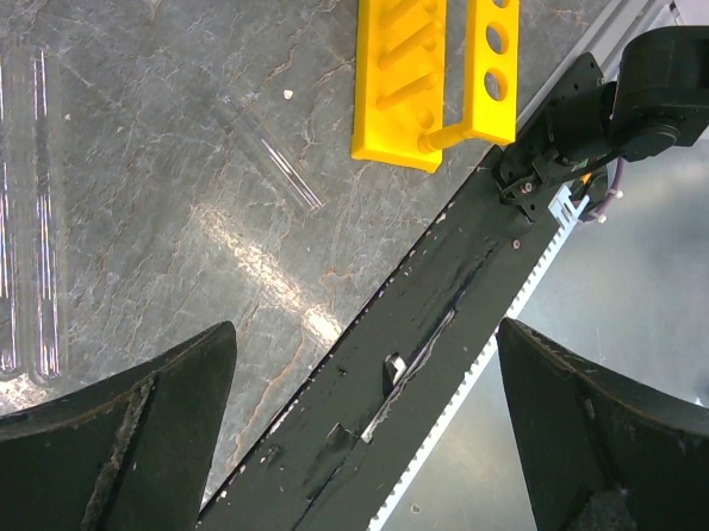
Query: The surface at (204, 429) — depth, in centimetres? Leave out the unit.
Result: 12.0
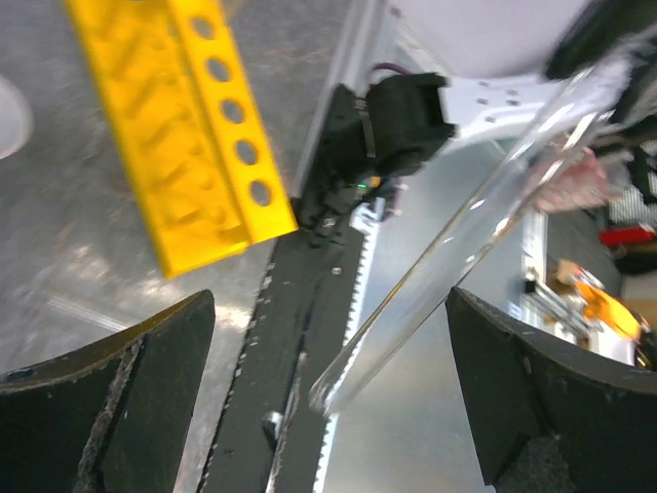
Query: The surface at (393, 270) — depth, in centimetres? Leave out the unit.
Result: 51.4
